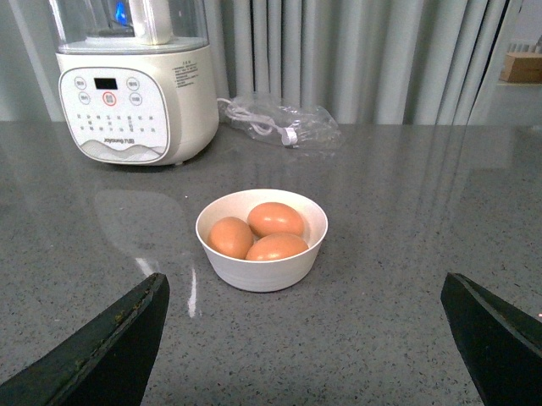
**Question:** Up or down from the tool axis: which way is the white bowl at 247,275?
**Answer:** down

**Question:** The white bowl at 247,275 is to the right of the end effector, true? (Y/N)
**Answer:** N

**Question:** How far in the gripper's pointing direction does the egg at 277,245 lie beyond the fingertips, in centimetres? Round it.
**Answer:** 15 centimetres

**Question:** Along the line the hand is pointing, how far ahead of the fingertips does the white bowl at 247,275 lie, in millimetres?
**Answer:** 134 millimetres

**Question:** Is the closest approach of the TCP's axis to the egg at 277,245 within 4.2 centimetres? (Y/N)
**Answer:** N

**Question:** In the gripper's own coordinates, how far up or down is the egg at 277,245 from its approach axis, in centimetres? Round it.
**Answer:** 10 centimetres down

